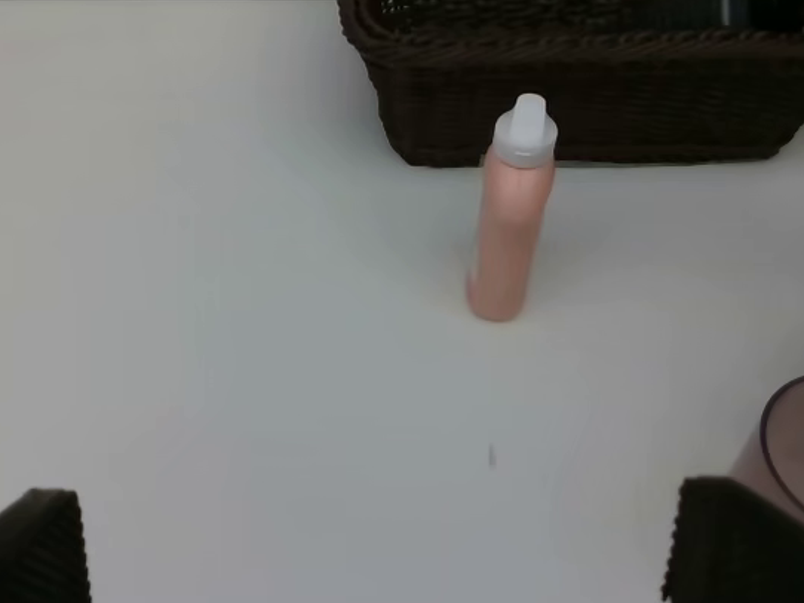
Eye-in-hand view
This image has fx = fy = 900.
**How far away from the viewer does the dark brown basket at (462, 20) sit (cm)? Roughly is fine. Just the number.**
62

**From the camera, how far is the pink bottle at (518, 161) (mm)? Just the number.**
393

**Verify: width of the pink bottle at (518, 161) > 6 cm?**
no

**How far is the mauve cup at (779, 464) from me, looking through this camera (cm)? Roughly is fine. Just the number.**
32

